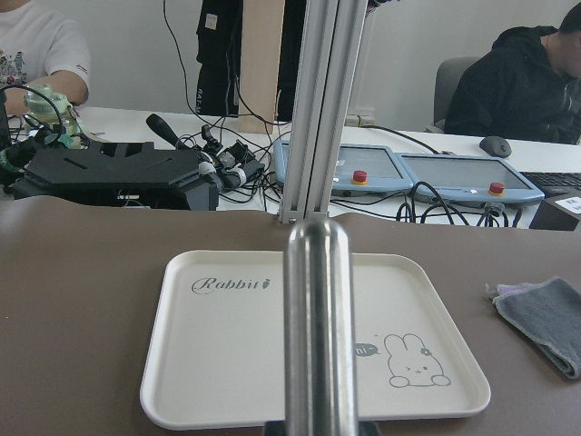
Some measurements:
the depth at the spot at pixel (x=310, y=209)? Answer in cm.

58.3 cm

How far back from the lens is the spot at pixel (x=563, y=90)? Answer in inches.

56.8 in

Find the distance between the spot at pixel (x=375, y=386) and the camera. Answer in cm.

38.2 cm

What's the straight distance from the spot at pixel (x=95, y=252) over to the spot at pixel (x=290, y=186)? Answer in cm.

25.3 cm

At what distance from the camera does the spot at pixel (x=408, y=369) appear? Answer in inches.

15.9 in

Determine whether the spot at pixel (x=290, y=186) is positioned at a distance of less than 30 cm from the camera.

No

